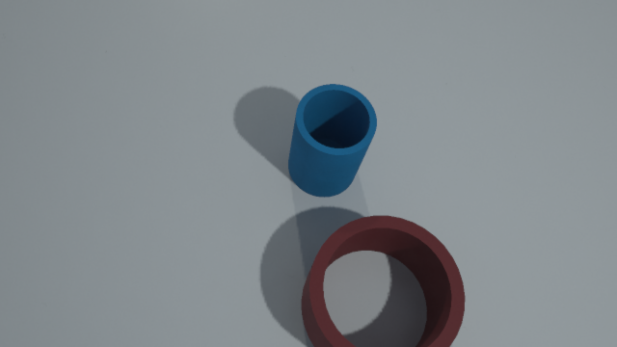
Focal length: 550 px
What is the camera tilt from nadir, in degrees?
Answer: around 26 deg
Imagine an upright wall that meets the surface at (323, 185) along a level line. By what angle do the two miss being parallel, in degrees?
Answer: around 1 deg
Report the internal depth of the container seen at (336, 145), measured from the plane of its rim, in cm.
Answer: around 6.4 centimeters
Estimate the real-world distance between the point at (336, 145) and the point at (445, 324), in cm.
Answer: around 15.2 centimeters
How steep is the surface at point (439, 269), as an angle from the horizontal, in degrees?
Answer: around 89 deg
